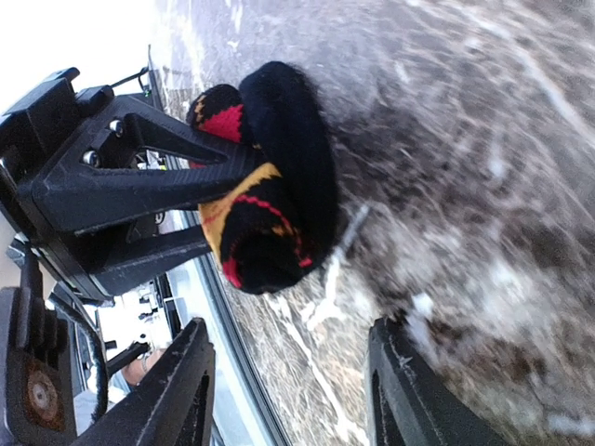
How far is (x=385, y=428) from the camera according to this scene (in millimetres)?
64

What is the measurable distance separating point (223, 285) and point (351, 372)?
0.165 m

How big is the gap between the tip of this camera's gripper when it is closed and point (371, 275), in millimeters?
30

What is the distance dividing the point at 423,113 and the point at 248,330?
0.631ft

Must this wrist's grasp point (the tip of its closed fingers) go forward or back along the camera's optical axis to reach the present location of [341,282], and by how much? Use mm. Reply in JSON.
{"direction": "forward", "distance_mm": 25}

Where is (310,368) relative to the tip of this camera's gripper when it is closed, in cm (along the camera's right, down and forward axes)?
(1.0, 3.7, 5.7)

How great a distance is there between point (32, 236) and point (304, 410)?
0.157 meters

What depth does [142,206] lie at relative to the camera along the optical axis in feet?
0.313

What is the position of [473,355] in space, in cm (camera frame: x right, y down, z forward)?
(4.3, 3.1, 6.1)

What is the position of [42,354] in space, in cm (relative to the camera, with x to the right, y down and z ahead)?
(-7.7, 4.1, 7.4)

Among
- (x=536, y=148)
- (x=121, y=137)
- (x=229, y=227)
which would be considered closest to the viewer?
(x=536, y=148)

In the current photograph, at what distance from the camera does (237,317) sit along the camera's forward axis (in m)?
0.236

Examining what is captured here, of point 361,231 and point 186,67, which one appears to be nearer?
point 361,231

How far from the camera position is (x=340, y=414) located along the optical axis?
0.121 m

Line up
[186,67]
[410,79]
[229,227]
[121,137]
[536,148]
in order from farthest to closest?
[186,67] → [121,137] → [229,227] → [410,79] → [536,148]

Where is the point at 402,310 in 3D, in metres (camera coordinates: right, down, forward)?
(0.031, 0.024, 0.081)

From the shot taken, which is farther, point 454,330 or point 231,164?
point 231,164

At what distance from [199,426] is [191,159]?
0.096 meters

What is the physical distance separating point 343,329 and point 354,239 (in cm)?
3.6

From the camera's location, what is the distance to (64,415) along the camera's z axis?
0.071 m

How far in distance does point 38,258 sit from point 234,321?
0.550 ft

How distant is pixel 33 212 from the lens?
0.083 meters

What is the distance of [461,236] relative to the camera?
61mm

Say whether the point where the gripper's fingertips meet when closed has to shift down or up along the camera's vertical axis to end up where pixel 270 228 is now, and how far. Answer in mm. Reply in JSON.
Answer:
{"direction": "up", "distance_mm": 29}

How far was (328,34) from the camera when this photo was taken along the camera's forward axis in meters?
0.086

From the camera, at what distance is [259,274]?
0.093 metres

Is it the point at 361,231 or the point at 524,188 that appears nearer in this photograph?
the point at 524,188
